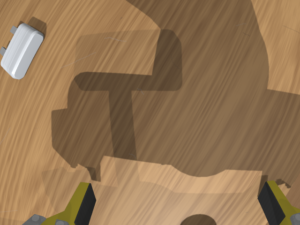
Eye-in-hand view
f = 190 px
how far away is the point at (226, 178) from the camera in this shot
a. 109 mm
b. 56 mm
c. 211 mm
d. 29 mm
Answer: a. 109 mm
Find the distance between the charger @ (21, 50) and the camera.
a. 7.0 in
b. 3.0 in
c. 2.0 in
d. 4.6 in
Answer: d. 4.6 in
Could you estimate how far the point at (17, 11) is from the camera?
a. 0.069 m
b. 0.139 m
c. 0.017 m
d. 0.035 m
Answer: b. 0.139 m
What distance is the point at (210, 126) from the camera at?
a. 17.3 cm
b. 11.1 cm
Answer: b. 11.1 cm
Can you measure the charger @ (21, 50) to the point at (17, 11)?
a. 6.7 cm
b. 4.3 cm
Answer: a. 6.7 cm
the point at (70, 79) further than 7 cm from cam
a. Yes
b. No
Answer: a. Yes
